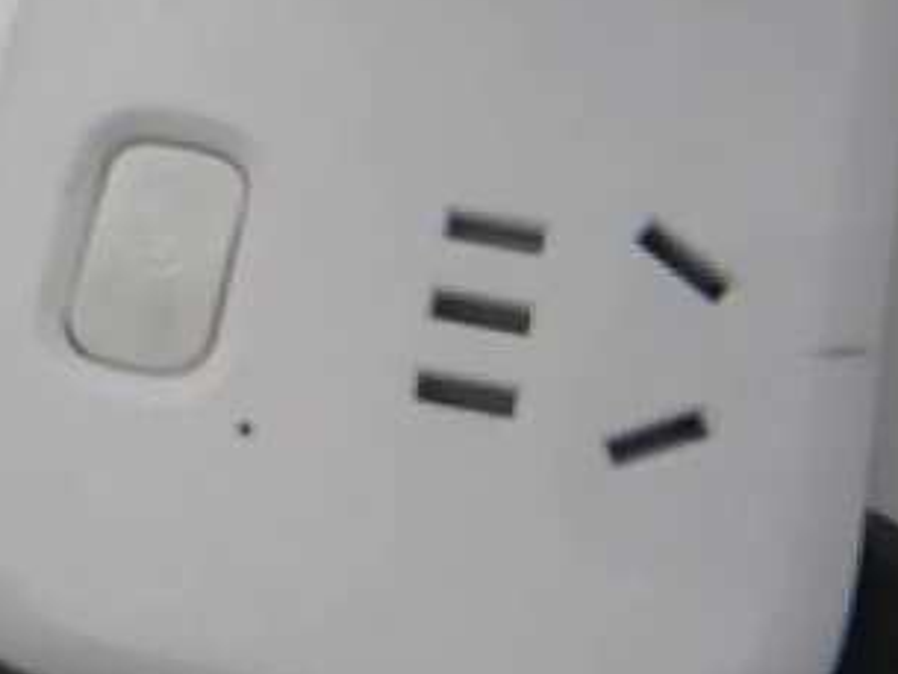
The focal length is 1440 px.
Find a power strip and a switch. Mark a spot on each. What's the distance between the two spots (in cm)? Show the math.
Power strip: at (401, 366), depth: about 9.3 cm
Switch: at (166, 228), depth: about 9.7 cm
Gap across the image: about 1.8 cm
Depth gap = 9.7 - 9.3 = 0.4 cm
Distance = sqrt(gap across the image^2 + depth gap^2) = sqrt(1.8^2 + 0.4^2) = 1.8 cm
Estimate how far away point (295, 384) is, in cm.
9.3
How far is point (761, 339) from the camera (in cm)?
9.4
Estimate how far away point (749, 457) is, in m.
0.092
